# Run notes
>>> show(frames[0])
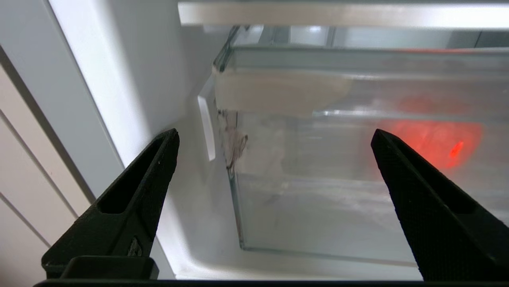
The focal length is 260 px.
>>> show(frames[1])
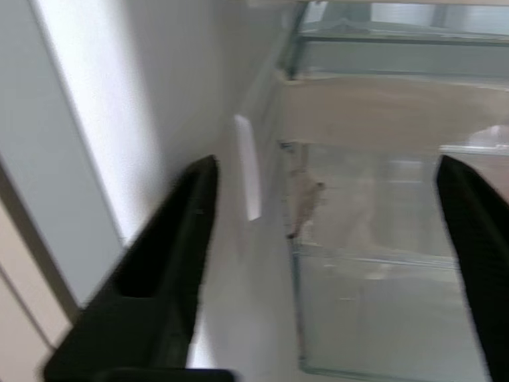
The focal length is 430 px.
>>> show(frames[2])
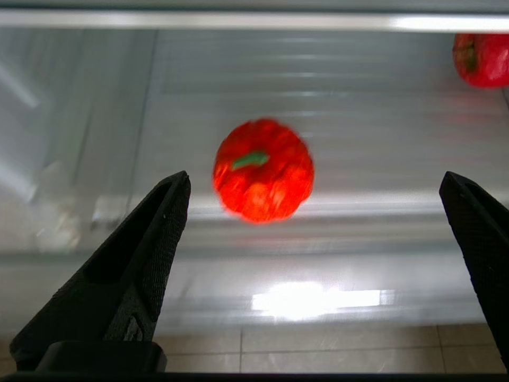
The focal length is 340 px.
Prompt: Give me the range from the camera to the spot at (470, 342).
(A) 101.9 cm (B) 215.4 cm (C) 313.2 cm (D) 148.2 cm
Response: A

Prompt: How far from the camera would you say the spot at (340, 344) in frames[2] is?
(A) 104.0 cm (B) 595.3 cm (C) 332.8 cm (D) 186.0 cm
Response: A

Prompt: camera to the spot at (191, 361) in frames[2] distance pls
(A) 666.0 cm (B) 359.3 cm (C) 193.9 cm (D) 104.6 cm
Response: D

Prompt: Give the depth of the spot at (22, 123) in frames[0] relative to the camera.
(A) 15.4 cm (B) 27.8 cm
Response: A

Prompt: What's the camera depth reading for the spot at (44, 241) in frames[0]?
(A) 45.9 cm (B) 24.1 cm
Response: B

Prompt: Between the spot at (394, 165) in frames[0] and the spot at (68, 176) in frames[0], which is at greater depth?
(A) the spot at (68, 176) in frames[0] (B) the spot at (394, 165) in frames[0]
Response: A

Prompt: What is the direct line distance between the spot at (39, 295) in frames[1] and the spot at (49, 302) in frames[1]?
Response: 0.7 cm

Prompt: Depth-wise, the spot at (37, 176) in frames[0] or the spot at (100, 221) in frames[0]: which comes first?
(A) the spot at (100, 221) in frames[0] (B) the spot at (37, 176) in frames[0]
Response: A

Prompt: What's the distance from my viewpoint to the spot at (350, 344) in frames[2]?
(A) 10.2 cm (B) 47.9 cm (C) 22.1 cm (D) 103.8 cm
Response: D

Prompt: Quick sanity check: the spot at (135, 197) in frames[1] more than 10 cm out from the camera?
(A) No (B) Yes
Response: B

